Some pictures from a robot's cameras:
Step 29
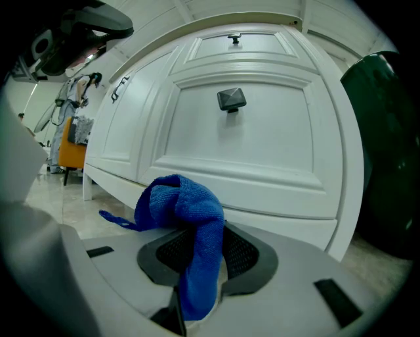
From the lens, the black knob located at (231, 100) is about 9.6 centimetres away.
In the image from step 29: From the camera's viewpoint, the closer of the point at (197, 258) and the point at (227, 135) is the point at (197, 258).
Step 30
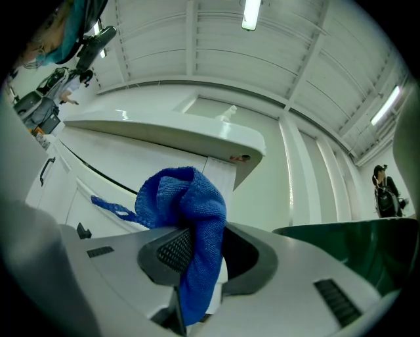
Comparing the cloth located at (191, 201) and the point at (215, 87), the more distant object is the point at (215, 87).
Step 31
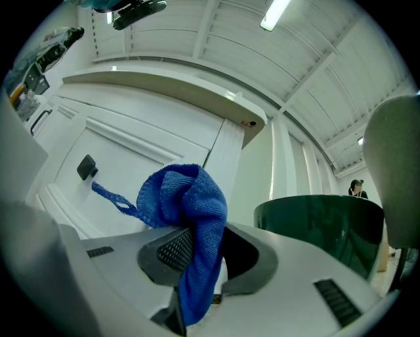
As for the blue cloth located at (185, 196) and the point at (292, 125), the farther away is the point at (292, 125).
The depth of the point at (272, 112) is 169.8 centimetres.
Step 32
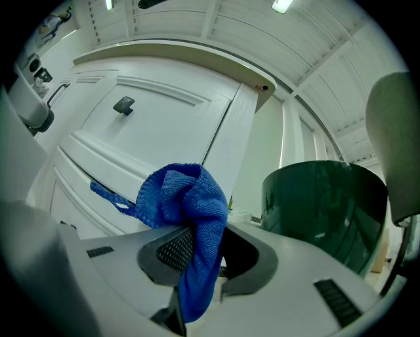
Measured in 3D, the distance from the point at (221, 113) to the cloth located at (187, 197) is 14.9 centimetres.
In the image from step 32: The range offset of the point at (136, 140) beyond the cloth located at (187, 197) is 4.2 centimetres.
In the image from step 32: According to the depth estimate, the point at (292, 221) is 27.4 centimetres from the camera.
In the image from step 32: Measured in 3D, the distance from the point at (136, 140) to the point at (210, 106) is 13.2 centimetres.
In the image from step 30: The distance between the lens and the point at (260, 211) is 81.8 centimetres.
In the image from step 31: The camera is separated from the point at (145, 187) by 9.7 centimetres.
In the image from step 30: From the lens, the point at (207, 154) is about 16.2 centimetres away.
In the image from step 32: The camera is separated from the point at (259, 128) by 116.4 centimetres.
